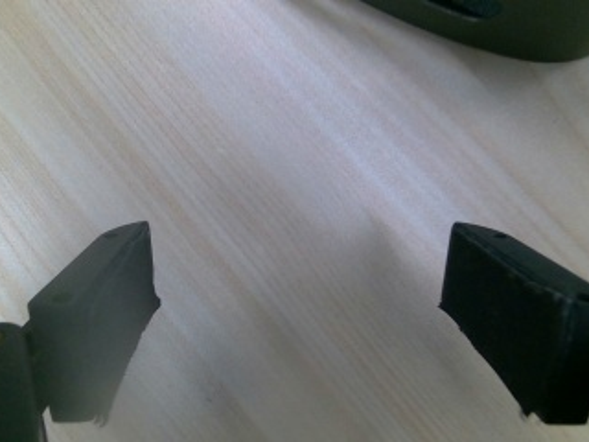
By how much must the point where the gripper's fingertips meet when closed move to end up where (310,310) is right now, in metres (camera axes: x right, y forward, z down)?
(0.005, 0.024, 0.022)

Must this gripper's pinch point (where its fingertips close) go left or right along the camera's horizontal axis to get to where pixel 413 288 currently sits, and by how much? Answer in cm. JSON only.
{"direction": "right", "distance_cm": 4.0}

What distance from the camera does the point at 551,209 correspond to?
5.42 inches

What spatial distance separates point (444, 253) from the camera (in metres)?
0.137

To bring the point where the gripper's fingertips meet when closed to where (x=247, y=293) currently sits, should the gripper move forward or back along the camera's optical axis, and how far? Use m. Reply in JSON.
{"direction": "forward", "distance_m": 0.023}

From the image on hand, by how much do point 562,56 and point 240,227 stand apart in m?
0.114

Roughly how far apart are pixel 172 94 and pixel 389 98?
73 millimetres

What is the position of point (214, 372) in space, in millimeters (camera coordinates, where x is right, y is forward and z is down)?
(-28, 137, 53)

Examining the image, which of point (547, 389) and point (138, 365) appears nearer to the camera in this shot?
point (547, 389)

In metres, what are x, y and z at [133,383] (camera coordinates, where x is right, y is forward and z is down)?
(-0.057, 0.136, 0.058)

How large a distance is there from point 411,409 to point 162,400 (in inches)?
3.38

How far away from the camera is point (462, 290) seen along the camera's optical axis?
92 mm

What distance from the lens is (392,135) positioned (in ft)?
0.443

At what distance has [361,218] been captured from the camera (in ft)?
0.446

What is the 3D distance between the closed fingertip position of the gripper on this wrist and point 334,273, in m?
0.029

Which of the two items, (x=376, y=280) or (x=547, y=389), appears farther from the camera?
(x=376, y=280)

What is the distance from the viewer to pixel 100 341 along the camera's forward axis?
2.67 inches

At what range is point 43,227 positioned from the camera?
0.133 metres

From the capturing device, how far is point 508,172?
0.137m

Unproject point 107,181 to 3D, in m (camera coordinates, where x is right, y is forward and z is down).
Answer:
(-0.064, 0.133, -0.014)

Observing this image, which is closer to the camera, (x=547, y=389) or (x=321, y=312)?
(x=547, y=389)

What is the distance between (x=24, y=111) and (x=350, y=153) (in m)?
0.113

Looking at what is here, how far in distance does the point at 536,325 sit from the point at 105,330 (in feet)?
0.250

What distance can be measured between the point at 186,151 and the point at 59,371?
85mm

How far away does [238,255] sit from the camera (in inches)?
5.32
